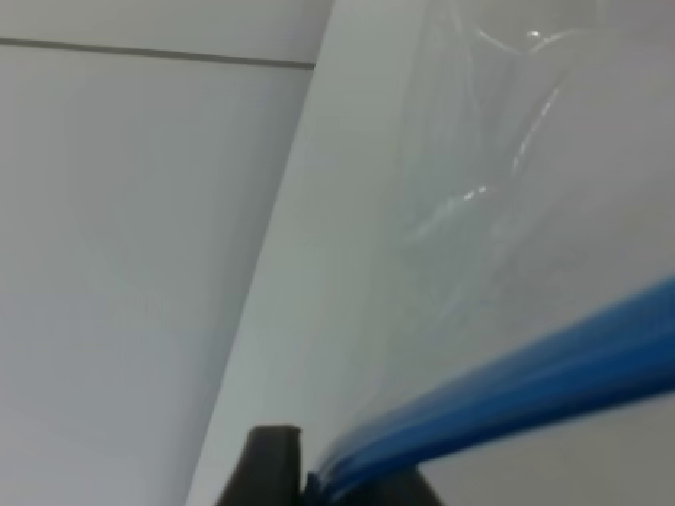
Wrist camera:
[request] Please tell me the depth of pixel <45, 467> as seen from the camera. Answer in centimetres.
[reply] approximately 41.3 cm
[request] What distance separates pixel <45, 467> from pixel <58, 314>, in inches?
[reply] approximately 3.1 in
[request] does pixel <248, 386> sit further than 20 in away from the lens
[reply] nope
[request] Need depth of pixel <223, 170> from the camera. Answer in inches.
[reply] approximately 13.1 in
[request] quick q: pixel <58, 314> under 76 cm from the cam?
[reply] yep
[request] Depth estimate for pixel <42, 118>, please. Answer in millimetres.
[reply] approximately 362 mm
